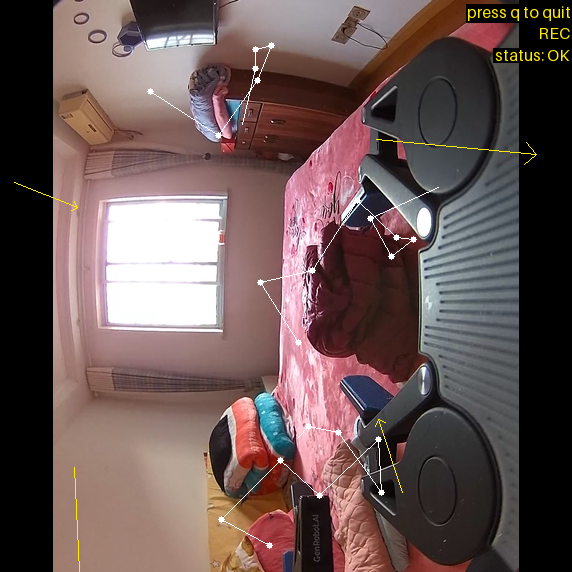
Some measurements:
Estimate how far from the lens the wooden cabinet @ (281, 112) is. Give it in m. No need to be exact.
1.5 meters or so.
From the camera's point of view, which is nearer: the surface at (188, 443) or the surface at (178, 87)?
Pretty sure it's the surface at (178, 87).
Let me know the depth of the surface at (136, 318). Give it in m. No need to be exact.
Its depth is about 2.5 meters.
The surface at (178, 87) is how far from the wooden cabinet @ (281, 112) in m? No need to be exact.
They're about 0.8 meters apart.
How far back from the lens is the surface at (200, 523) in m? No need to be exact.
Its depth is about 1.1 meters.
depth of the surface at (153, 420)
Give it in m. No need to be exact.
It's roughly 2.1 meters from the lens.
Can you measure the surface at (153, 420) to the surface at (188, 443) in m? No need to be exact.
Roughly 0.5 meters in a straight line.
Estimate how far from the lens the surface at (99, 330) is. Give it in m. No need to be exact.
I'd estimate 2.3 meters.
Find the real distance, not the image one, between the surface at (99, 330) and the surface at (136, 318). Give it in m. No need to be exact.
~0.5 meters
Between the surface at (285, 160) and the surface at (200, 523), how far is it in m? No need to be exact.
Around 2.9 meters, point to point.
